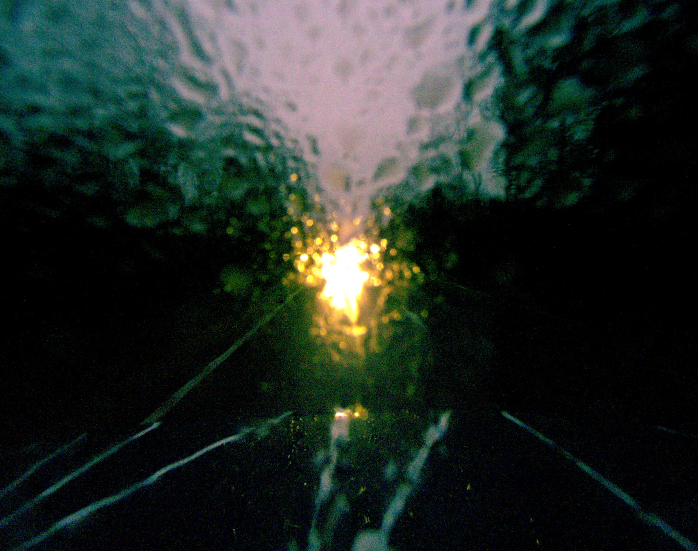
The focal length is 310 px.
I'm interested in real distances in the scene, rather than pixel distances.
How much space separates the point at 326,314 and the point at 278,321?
124 centimetres

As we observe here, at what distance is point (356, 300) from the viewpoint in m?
10.2

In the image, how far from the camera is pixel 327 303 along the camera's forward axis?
9.68 metres

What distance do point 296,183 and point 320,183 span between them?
33.9 feet

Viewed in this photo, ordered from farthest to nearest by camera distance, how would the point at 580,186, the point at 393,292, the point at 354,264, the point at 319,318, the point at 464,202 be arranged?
1. the point at 464,202
2. the point at 354,264
3. the point at 580,186
4. the point at 393,292
5. the point at 319,318

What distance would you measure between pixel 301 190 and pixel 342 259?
76.8ft

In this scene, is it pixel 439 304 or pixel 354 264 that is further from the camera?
pixel 354 264

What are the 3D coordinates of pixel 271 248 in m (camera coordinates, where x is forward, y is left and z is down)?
(37.25, 9.29, -3.25)

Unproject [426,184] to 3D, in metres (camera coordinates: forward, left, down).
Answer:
(49.72, -12.48, -14.69)

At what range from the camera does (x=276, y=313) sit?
28.1ft

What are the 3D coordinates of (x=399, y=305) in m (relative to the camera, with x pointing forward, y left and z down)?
(9.00, -1.44, 0.87)

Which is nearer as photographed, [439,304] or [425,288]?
[439,304]

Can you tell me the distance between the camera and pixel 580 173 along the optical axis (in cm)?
1702

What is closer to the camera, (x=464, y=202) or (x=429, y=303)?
(x=429, y=303)

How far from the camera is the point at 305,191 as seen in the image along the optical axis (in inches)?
1923

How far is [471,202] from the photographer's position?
132 ft

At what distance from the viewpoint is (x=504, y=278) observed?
21867 mm

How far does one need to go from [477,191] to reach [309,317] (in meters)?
38.4

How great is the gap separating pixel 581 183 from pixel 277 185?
31890mm

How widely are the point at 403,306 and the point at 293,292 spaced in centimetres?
530

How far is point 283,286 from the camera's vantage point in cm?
1527

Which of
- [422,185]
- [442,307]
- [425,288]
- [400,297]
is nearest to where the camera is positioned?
[442,307]

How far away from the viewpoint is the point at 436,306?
356 inches
